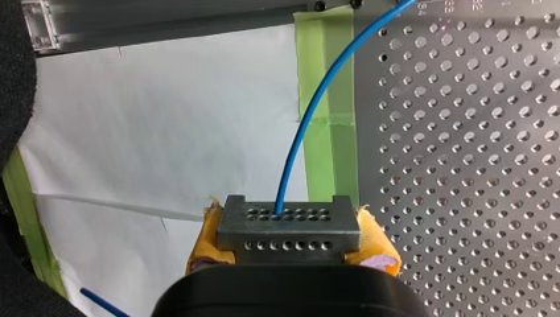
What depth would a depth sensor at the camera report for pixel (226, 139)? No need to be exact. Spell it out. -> forty-one centimetres
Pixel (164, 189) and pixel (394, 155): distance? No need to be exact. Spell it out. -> twenty-six centimetres
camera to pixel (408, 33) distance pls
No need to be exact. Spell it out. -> thirty-three centimetres
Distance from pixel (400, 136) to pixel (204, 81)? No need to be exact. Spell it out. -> twenty centimetres
